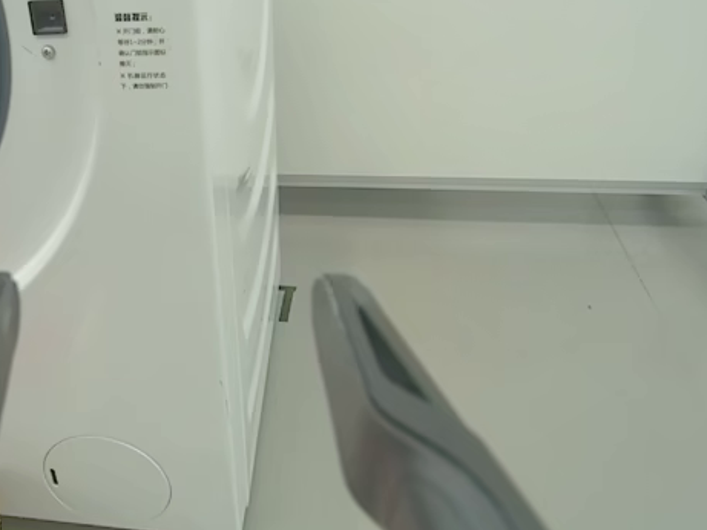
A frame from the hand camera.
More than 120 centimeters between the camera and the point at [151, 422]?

no

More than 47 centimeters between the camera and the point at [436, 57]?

yes

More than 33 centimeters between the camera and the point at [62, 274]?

yes

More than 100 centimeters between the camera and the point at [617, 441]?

no

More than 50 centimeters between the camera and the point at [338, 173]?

yes

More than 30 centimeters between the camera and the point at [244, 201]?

yes

